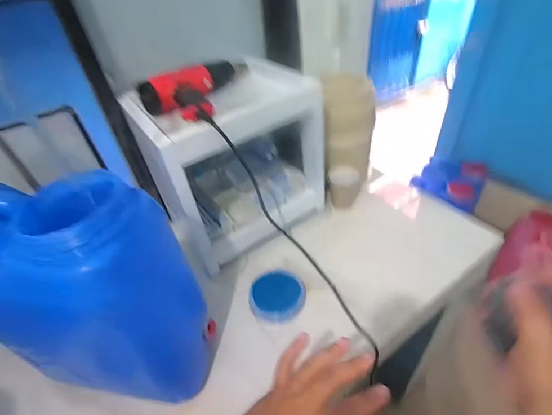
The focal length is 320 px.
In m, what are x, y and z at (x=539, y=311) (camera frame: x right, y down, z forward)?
(0.233, 0.092, 0.281)

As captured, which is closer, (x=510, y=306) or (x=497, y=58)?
(x=510, y=306)

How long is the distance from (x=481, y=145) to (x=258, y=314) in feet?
5.444

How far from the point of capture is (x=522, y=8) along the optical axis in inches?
54.28

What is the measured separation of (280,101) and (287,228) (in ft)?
1.037

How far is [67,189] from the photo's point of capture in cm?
36.7

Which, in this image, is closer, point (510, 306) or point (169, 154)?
point (510, 306)

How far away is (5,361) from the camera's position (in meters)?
0.652

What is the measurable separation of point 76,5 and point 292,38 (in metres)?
0.497

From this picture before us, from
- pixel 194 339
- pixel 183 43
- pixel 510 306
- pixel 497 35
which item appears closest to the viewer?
pixel 510 306

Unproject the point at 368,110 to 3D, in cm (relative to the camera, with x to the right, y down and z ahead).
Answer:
(24.0, -25.3, 82.9)

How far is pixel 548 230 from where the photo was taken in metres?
1.290

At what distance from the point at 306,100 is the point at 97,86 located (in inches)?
16.90

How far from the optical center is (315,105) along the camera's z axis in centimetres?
67.4

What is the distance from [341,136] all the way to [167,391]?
0.675 metres

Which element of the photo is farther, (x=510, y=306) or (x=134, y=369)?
(x=134, y=369)

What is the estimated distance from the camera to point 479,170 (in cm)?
151.0

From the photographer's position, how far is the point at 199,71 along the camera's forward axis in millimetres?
686

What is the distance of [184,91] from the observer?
26.05 inches

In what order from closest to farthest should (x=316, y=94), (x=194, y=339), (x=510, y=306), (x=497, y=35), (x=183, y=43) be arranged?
(x=510, y=306) < (x=194, y=339) < (x=316, y=94) < (x=183, y=43) < (x=497, y=35)

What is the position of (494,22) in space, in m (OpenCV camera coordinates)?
(1.001, -0.844, 1.456)

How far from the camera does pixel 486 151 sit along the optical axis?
1.731 meters

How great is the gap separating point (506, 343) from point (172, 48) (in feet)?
2.666
